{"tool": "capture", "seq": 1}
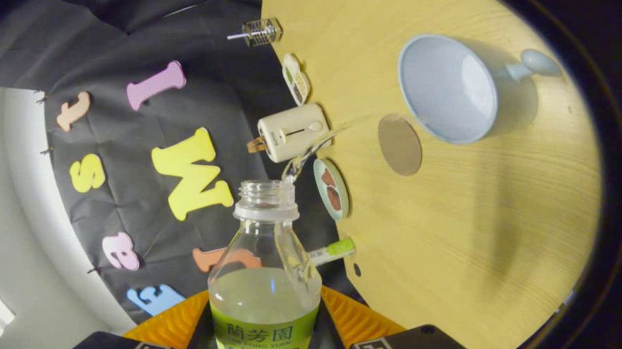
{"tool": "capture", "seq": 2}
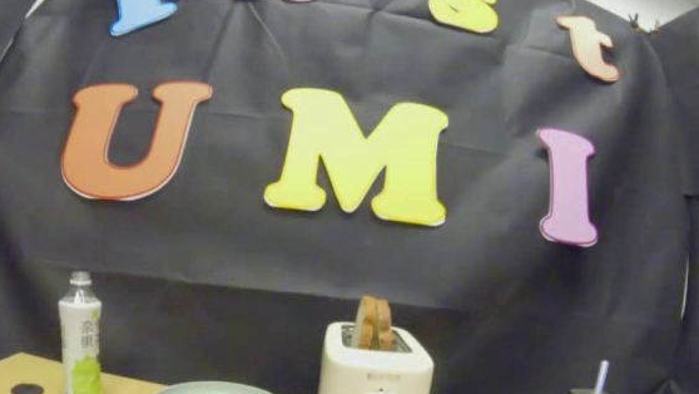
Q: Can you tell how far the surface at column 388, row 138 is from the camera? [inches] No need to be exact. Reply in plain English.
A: The depth is 31 inches.
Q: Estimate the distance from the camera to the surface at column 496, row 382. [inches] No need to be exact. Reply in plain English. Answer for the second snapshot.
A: 27 inches or so.
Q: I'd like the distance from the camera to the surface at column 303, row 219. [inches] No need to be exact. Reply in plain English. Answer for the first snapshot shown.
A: It's 35 inches away.
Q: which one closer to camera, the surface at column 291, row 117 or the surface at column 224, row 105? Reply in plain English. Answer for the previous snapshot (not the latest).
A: Looks like the surface at column 291, row 117.
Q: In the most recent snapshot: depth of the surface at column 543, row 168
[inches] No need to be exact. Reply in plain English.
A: I'd say 32 inches.
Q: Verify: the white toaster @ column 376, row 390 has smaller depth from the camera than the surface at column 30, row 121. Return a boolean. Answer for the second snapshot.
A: True
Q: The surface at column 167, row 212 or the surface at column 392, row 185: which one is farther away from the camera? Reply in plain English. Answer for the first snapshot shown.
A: I think the surface at column 167, row 212.
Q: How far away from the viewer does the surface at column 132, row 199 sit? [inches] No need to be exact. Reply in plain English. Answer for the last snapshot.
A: Approximately 27 inches.
